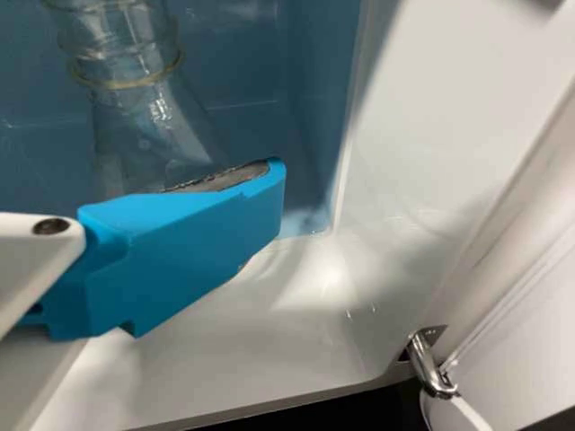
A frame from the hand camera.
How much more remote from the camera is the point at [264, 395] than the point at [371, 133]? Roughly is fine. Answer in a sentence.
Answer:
Relative to the point at [371, 133], the point at [264, 395] is further back by 1 inch.
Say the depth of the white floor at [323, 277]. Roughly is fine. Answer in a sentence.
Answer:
The white floor at [323, 277] appears at a camera distance of 8 inches.
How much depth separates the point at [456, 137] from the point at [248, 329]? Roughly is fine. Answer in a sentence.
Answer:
Compared with the point at [456, 137], the point at [248, 329] is farther from the lens by 4 inches.
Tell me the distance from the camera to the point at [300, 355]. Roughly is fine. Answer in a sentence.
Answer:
Looking through the camera, the point at [300, 355] is about 7 inches away.
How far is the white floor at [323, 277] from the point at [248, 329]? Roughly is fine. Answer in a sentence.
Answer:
The distance of the white floor at [323, 277] from the point at [248, 329] is about 2 inches.
